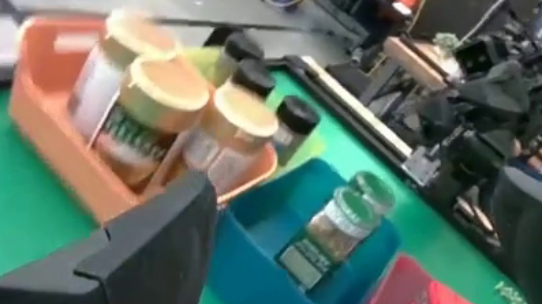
The separation between the fingertips and the jar at column 134, row 37 measures 292 millimeters.
